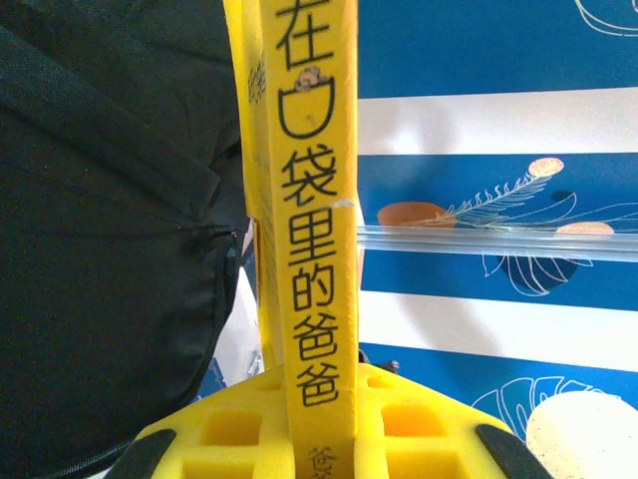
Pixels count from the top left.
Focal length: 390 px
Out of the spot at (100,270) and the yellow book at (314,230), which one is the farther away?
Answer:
spot at (100,270)
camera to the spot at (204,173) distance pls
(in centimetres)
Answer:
29.3
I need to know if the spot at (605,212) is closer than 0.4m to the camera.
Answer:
no
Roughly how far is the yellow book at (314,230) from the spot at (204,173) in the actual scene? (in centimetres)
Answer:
26.0
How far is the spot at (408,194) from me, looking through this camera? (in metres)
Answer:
0.734
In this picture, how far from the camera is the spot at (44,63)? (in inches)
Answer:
7.0
